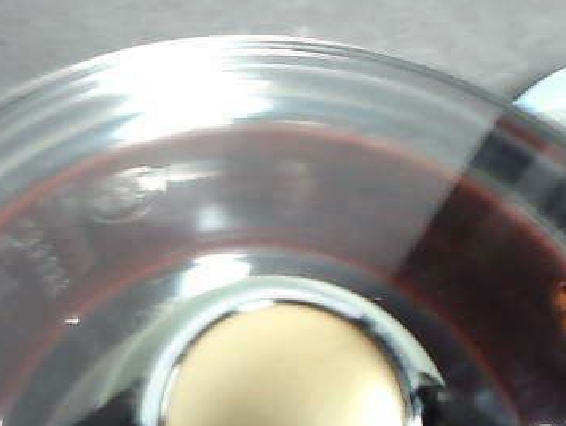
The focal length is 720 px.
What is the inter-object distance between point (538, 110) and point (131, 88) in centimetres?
24.7

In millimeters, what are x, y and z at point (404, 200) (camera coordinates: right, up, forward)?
(34, 4, 201)

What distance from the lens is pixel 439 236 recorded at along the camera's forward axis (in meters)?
0.200

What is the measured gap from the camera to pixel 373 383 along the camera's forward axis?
0.103m

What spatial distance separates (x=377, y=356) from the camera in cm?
10.5

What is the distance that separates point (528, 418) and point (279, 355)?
0.106m

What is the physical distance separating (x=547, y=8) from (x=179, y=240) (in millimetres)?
305

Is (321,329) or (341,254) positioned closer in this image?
(321,329)

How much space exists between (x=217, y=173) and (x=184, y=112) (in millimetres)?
19

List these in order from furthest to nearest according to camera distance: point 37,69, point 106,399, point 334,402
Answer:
point 37,69 → point 106,399 → point 334,402

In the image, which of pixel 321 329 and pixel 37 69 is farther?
pixel 37 69

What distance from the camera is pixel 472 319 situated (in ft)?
0.639

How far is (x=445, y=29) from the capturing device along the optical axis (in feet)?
1.333

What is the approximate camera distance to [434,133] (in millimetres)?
202

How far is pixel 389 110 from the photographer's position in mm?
204

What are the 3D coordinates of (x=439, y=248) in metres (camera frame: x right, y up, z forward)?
(0.043, -0.010, 0.200)

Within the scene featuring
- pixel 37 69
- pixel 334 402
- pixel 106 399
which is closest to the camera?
pixel 334 402

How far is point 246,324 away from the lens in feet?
0.351

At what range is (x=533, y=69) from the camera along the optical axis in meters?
0.397

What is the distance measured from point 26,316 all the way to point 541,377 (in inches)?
5.37

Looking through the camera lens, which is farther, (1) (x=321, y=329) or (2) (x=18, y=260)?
(2) (x=18, y=260)

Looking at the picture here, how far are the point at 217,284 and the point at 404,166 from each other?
6.1 cm

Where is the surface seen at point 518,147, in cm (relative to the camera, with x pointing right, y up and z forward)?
(6.5, 1.8, 20.0)
